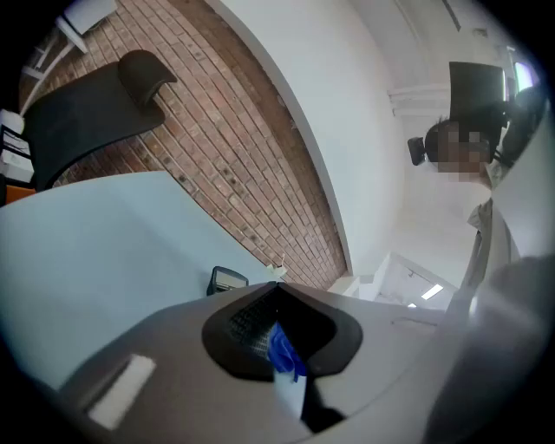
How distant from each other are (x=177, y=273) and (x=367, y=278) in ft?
7.874

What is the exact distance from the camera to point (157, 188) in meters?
0.304

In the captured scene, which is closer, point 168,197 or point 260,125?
point 168,197

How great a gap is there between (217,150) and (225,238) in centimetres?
41.5

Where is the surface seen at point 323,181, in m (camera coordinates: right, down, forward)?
(0.309, -0.256, 0.818)

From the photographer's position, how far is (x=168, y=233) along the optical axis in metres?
0.239

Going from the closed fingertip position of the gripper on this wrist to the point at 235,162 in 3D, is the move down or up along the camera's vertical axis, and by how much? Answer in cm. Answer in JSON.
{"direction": "up", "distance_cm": 33.9}

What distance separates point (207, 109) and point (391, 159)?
1672 mm

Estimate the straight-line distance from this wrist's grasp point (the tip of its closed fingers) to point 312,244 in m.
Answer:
1.060

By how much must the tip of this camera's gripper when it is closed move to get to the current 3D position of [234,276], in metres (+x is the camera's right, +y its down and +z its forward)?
(-0.101, 0.069, 0.158)

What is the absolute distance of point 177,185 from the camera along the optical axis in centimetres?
48.6

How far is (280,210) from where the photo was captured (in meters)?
0.825

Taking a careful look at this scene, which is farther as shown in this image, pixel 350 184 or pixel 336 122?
pixel 350 184

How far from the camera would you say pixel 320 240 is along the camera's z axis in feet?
3.759

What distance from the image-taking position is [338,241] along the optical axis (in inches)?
51.74

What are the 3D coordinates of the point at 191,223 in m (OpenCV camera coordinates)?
(-0.278, 0.009, 0.383)

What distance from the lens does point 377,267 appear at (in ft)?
5.657

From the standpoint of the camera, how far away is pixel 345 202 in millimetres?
889

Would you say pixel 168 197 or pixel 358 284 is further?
pixel 358 284

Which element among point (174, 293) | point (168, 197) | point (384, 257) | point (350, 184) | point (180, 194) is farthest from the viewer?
point (384, 257)

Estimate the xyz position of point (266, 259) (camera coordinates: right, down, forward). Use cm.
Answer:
(-7.4, 28.3, 91.7)

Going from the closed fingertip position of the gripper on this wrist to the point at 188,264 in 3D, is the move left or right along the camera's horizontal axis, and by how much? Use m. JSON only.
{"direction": "left", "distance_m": 0.189}

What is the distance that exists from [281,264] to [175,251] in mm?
806

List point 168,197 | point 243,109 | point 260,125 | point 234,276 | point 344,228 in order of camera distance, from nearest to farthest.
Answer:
point 234,276, point 168,197, point 243,109, point 260,125, point 344,228

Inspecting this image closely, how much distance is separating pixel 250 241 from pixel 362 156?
1.008m

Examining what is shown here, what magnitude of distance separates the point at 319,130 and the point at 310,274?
4.101 feet

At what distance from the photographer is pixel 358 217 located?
1047 mm
